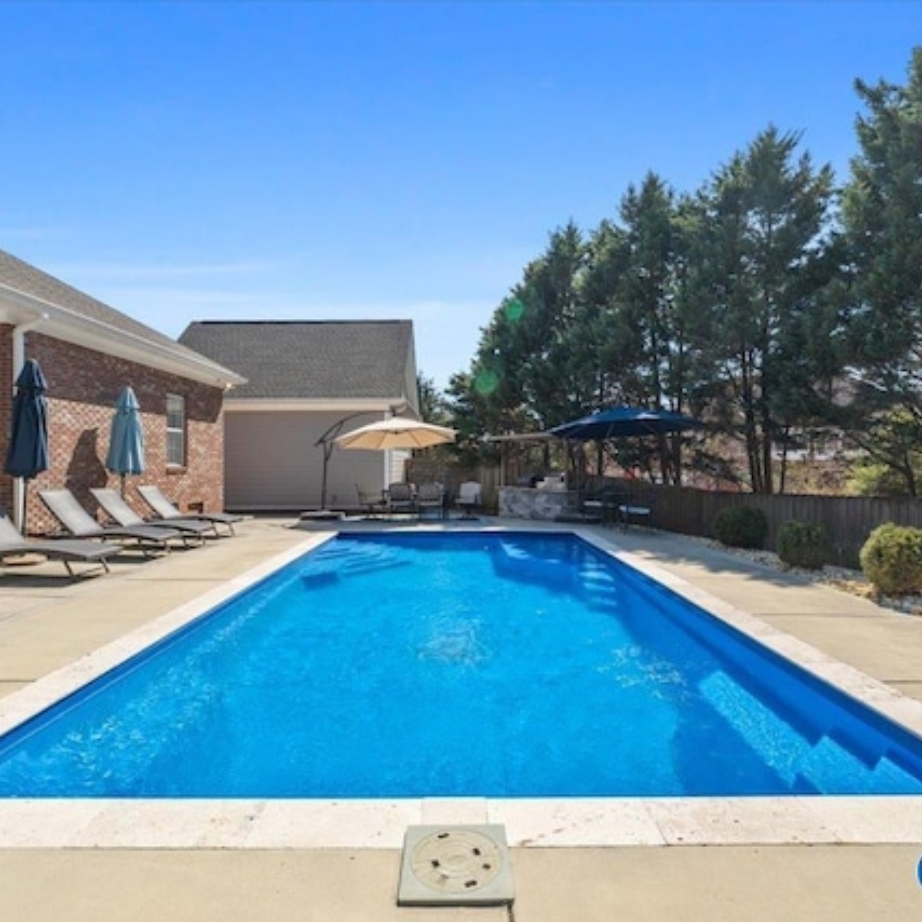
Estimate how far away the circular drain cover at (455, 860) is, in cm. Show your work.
Edges: (406, 860), (504, 860)
Real size ≈ 38.3 cm
Apparent size = 504 - 406 = 98 px
Focal length ≈ 710 px
Distance = focal length · real size / apparent size = 710 · 38.3 / 98 = 277.5 cm
